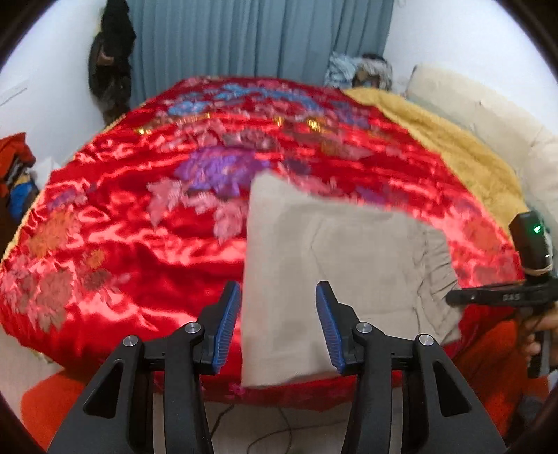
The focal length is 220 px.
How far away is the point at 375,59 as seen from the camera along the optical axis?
5.215 ft

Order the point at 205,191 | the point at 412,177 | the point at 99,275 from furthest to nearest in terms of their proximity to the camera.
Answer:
the point at 412,177 → the point at 205,191 → the point at 99,275

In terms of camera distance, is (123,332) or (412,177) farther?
(412,177)

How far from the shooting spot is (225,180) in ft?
1.155

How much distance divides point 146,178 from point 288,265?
0.311 m

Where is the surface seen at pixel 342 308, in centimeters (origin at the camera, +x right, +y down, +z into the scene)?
(3.1, 3.6, 9.4)

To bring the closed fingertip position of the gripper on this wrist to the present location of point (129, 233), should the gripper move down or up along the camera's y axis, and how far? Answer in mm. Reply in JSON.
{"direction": "up", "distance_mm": 32}

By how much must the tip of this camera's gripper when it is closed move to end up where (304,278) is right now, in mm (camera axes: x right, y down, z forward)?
(27, 11, 77)

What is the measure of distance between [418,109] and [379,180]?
0.947 m

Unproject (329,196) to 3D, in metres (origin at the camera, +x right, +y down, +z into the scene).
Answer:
(0.090, -0.061, 0.359)

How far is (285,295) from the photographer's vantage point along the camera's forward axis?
0.631ft

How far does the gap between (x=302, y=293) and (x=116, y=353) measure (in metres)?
0.165

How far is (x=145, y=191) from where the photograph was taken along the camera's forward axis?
312 millimetres

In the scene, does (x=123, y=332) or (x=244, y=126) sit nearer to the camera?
(x=123, y=332)

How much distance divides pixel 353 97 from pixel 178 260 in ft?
5.112

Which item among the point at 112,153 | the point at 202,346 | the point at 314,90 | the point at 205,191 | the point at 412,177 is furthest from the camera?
the point at 314,90

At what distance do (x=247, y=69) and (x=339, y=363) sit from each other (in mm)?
2556

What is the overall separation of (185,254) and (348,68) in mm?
2430

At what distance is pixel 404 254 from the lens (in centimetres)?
24.0

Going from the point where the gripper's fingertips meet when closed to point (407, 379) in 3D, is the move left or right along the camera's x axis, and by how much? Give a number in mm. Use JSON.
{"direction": "right", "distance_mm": 52}

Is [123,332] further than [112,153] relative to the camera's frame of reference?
No

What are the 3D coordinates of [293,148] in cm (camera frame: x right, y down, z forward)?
(3.8, -18.9, 46.8)

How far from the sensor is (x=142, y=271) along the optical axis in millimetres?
209

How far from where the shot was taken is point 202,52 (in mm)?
1621

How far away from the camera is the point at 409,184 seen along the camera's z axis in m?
0.446

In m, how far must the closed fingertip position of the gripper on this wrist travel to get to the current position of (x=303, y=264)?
0.091

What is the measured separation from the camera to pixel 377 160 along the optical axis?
509 millimetres
